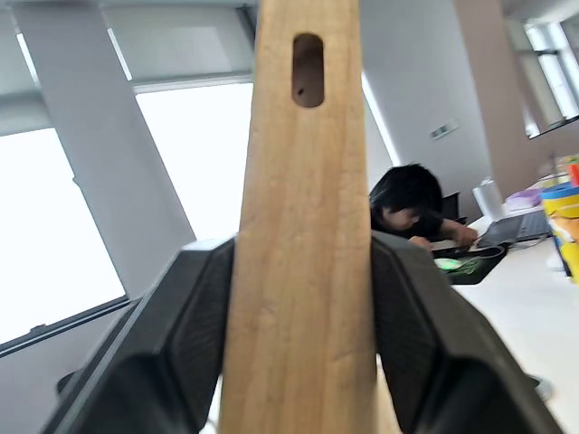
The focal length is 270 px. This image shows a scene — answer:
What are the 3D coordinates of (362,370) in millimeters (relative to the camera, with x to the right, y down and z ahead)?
(18, 36, 71)

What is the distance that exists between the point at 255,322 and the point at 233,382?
1.5 cm

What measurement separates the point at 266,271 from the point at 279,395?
0.031 meters

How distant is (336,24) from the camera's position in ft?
0.284

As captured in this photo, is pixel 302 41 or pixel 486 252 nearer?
pixel 302 41

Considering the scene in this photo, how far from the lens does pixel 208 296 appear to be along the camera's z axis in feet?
0.211

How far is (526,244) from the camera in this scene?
0.824m

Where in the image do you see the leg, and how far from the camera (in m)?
(303, 226), 0.077 m

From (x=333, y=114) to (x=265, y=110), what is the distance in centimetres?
2.0

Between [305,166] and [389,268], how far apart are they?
0.120 ft

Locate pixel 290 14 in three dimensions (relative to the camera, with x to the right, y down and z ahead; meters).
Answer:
(-0.001, -0.068, 0.087)

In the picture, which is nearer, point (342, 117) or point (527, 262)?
point (342, 117)

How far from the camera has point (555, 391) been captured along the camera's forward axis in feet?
1.077

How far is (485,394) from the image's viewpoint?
0.162 feet

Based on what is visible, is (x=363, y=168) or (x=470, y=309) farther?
(x=363, y=168)

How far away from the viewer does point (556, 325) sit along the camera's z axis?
0.442 metres

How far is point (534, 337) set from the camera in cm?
43.6

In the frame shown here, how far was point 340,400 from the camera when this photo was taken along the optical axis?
6.9 centimetres
